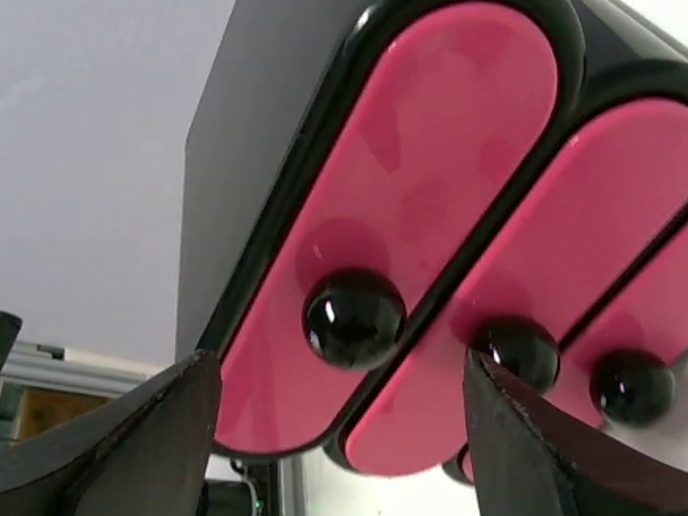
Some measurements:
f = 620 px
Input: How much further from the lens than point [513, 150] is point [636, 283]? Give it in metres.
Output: Just about 0.04 metres.
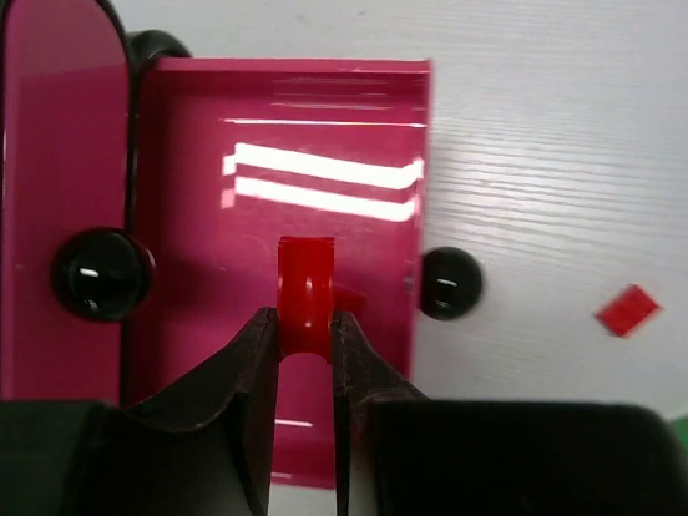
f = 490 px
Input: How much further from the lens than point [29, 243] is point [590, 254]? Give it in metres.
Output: Just about 0.12 metres.
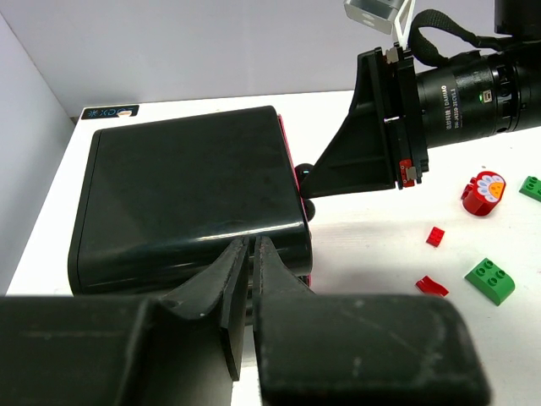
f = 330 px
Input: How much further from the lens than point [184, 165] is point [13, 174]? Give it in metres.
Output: Just about 0.21 metres.
